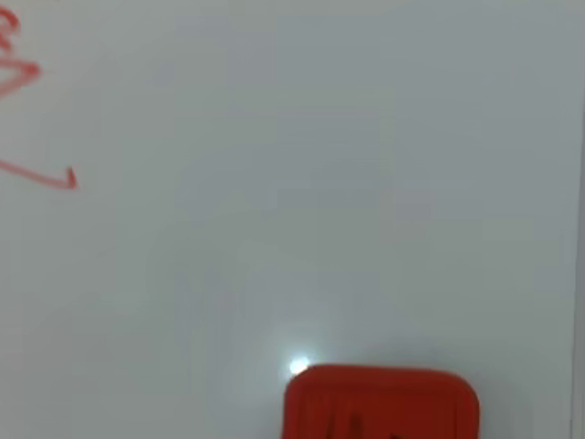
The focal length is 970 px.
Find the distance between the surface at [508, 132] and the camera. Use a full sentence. The estimated depth of the surface at [508, 132] from the camera is 0.316 meters.
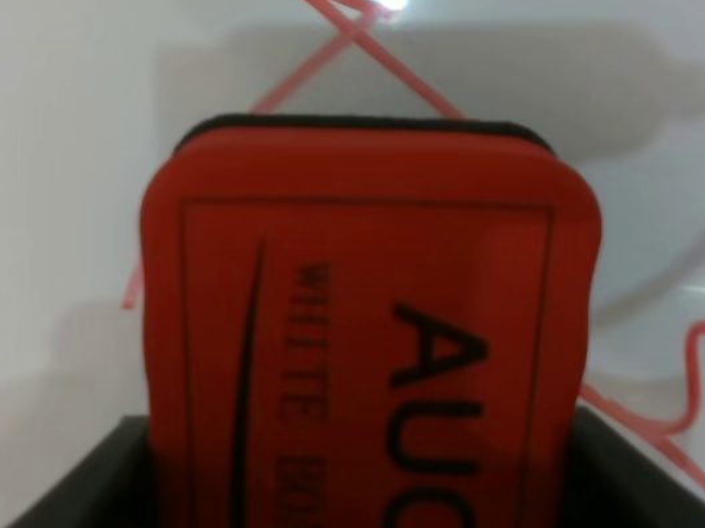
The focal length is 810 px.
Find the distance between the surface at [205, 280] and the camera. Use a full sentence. The estimated depth of the surface at [205, 280] from the camera is 0.101 meters.
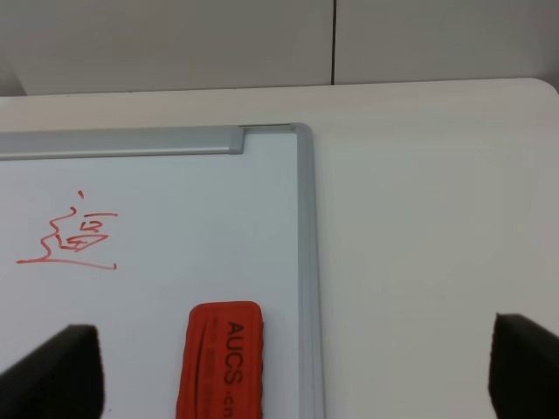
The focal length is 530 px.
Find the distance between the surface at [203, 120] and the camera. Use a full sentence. The estimated depth of the surface at [203, 120] from the camera is 0.625 meters.
